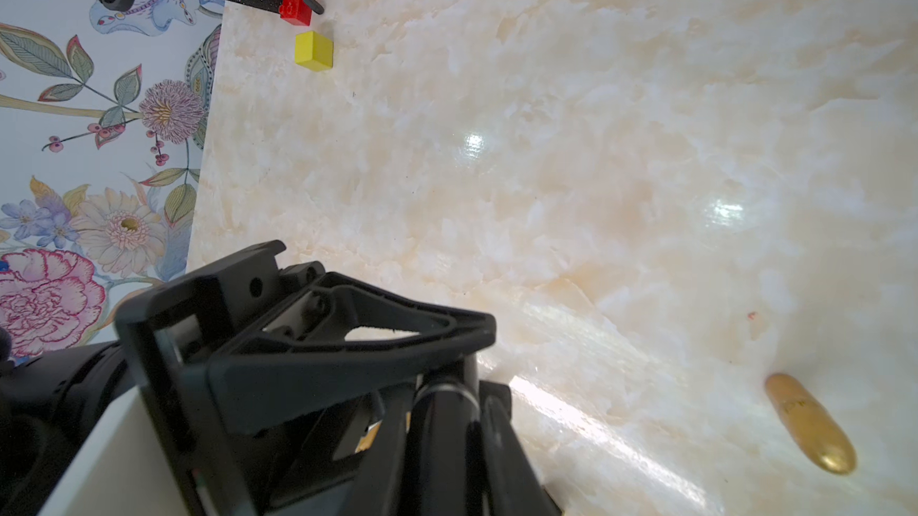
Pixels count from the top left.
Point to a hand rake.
Not in the image.
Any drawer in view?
No.
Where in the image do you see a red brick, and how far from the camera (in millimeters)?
297,1, 409 mm
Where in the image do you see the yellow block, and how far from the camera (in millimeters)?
315,50, 385 mm
